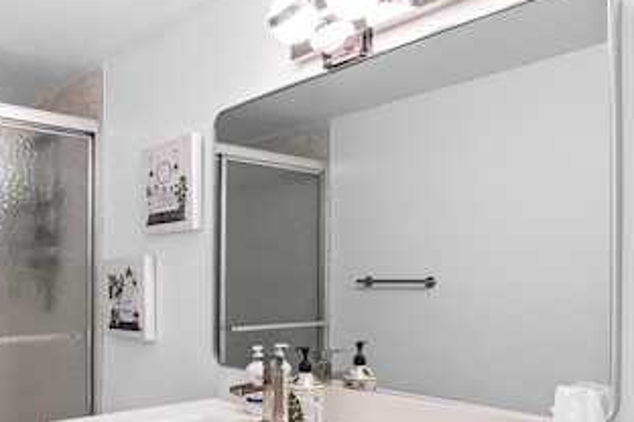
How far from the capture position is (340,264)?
156 cm

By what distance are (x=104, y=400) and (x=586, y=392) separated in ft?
6.31

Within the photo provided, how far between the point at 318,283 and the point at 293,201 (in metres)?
0.26

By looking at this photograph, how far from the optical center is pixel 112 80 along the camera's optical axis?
2.44 meters

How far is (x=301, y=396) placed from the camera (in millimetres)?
1411

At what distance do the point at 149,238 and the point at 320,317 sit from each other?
2.94ft

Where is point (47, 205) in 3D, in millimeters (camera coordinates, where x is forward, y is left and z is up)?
(2351, 1163, 27)

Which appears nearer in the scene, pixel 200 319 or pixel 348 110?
pixel 348 110

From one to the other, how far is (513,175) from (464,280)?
24cm

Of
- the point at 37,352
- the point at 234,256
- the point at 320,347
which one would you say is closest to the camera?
the point at 320,347

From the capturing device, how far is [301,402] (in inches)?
55.4

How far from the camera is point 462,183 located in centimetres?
138

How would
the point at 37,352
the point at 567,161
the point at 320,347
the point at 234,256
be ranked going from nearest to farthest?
1. the point at 567,161
2. the point at 320,347
3. the point at 234,256
4. the point at 37,352

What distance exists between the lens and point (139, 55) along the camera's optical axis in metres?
2.29

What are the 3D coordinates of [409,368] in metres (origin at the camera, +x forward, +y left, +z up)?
(1.40, -0.21, -0.37)

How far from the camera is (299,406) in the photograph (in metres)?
1.41

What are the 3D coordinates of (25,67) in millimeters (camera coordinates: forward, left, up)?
(2486, 1311, 647)

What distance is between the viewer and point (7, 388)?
212 cm

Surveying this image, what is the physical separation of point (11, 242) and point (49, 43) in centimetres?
83

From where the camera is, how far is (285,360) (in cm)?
155

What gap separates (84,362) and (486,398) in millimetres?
1782

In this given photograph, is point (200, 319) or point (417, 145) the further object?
point (200, 319)

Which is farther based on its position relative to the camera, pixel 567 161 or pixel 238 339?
pixel 238 339
